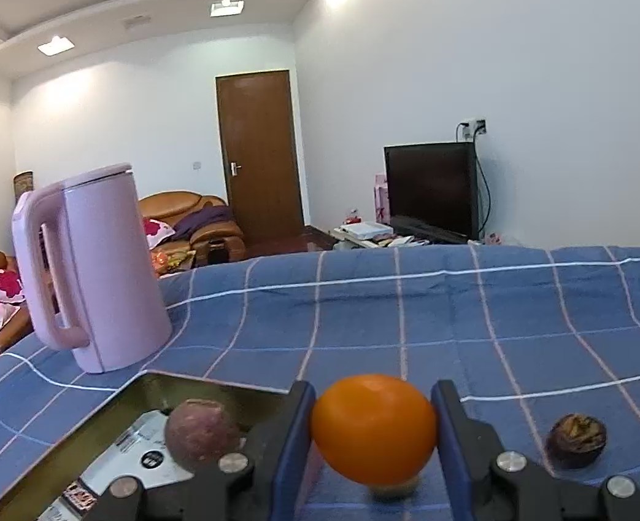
What depth does the camera see the pink kettle at (88,269) at? Use cm. Number only.
=> 33.8
Give me the depth of the purple round fruit at (201,434). Use cm. Number only.
=> 19.2
If I'm looking through this camera, how far away is pixel (123,196)? Use cm. Number only.
=> 36.7
How far does the camera sit from the metal tray at (75,450)? Use cm. Number only.
=> 19.0
In terms of distance from the camera, by what margin does pixel (223,1) exceed pixel (489,158)? Use cm. Number only.
=> 158.9
